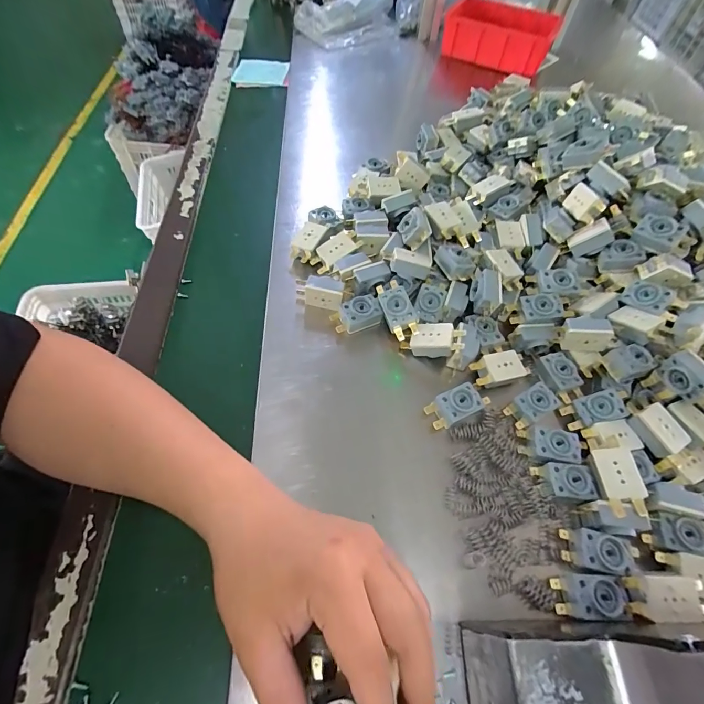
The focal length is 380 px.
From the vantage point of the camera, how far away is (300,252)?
41.1 cm

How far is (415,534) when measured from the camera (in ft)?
0.96

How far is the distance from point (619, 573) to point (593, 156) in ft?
1.29

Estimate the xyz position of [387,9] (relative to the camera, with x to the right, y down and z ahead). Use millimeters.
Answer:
(77, -736, 823)

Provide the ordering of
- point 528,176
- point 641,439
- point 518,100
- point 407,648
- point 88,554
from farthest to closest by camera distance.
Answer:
point 518,100 → point 528,176 → point 641,439 → point 88,554 → point 407,648

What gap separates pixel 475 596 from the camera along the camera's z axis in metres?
0.27

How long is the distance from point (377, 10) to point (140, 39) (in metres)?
0.89

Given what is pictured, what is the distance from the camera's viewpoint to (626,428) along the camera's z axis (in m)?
0.33

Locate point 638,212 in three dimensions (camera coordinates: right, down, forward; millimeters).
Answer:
(285, -139, 382)

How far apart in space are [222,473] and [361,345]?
18.1 centimetres

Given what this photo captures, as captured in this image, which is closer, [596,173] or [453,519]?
[453,519]

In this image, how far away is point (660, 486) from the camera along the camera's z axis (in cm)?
29.9

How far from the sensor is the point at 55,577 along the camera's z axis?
0.27 m

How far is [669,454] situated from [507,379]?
0.442 feet

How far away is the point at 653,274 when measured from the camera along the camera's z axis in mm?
362

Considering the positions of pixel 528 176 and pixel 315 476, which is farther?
pixel 528 176

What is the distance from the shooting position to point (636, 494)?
280mm

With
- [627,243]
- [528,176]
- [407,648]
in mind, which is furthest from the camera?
[528,176]

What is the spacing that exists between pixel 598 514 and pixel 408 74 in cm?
90.3

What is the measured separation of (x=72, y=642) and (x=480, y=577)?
0.917 feet

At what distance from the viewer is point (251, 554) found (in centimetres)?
20.2

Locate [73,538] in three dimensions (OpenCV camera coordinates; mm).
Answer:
(-205, 138, 283)

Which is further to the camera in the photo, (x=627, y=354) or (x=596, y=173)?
(x=596, y=173)
